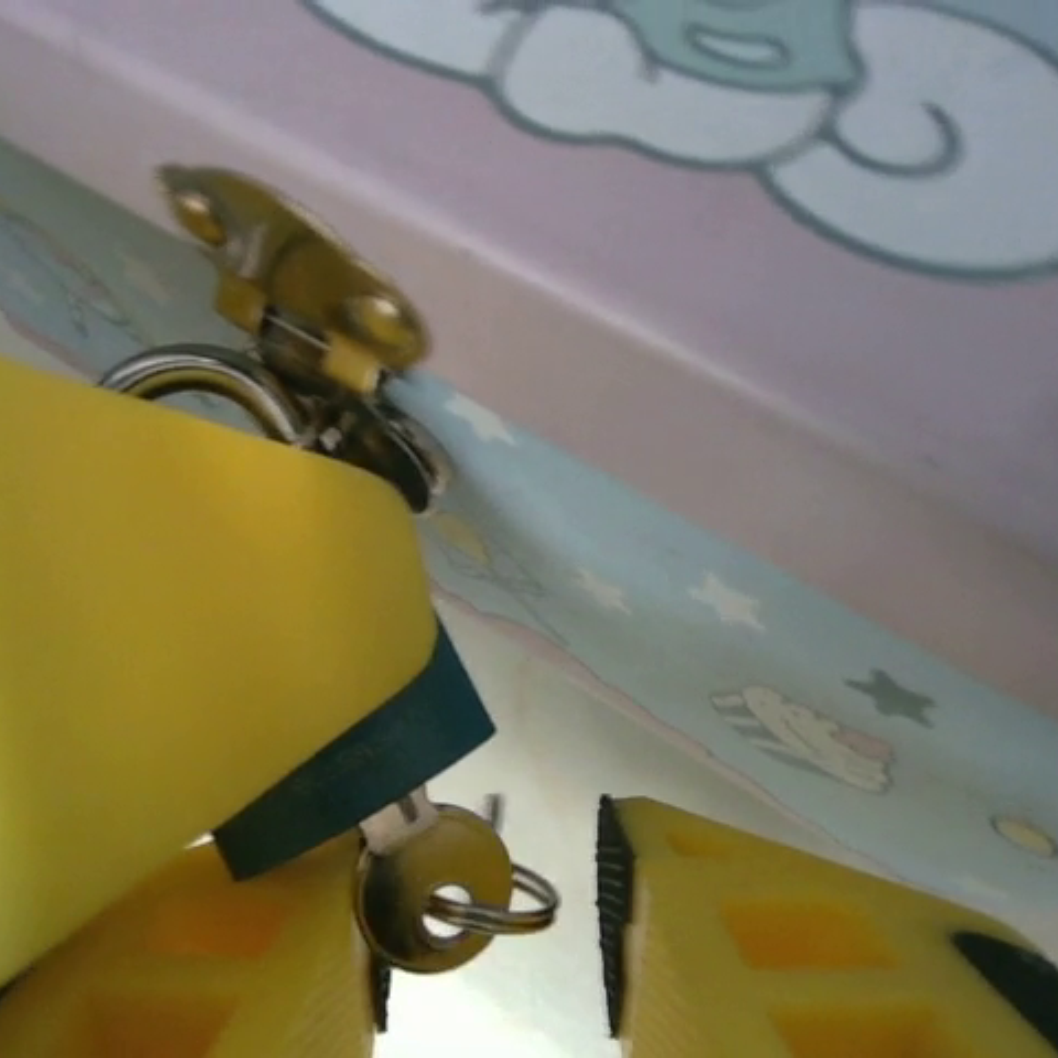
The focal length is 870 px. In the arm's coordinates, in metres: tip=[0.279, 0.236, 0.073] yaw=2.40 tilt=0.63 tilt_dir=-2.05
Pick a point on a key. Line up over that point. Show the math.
Key: at (422, 893)
Going straight down, the gripper lands at: (499, 838)
Error right in the picture ≈ -0.003 m
Error up in the picture ≈ -0.001 m
Picture right, in the arm's axes = (cos(yaw), sin(yaw)) = (cos(2.40), sin(2.40)) = (-0.737, 0.675)
Picture up, in the arm's axes = (-sin(yaw), cos(yaw)) = (-0.675, -0.737)
Move = error right * picture right + error up * picture up = -0.003 * (-0.737, 0.675) + (-0.001) * (-0.675, -0.737) = (0.003, -0.001) m
Target = tip + move = (0.279, 0.236) + (0.003, -0.001) = (0.282, 0.235) m
Distance to move = sqrt(0.003^2 + (-0.001)^2) = 0.003 m
Lined up to begin with (within 0.02 m)? 0.003 < 0.02, so yes
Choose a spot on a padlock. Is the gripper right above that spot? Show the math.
Padlock: at (353, 757)
Going straight down, the gripper lands at: (499, 838)
Error right in the picture ≈ -0.007 m
Error up in the picture ≈ 0.011 m
Picture right, in the arm's axes = (cos(yaw), sin(yaw)) = (cos(2.40), sin(2.40)) = (-0.737, 0.675)
Picture up, in the arm's axes = (-sin(yaw), cos(yaw)) = (-0.675, -0.737)
Move = error right * picture right + error up * picture up = -0.007 * (-0.737, 0.675) + 0.011 * (-0.675, -0.737) = (-0.002, -0.013) m
Target = tip + move = (0.279, 0.236) + (-0.002, -0.013) = (0.277, 0.223) m
Distance to move = sqrt((-0.002)^2 + (-0.013)^2) = 0.013 m
Lined up (within 0.02 m)? 0.013 < 0.02, so yes
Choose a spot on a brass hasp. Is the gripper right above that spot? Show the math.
Brass hasp: at (296, 274)
Going straight down, the gripper lands at: (499, 838)
Error right in the picture ≈ -0.011 m
Error up in the picture ≈ 0.049 m
Picture right, in the arm's axes = (cos(yaw), sin(yaw)) = (cos(2.40), sin(2.40)) = (-0.737, 0.675)
Picture up, in the arm's axes = (-sin(yaw), cos(yaw)) = (-0.675, -0.737)
Move = error right * picture right + error up * picture up = -0.011 * (-0.737, 0.675) + 0.049 * (-0.675, -0.737) = (-0.025, -0.044) m
Target = tip + move = (0.279, 0.236) + (-0.025, -0.044) = (0.254, 0.192) m
Distance to move = sqrt((-0.025)^2 + (-0.044)^2) = 0.051 m
Lined up (within 0.02 m)? 0.051 >= 0.02, so no
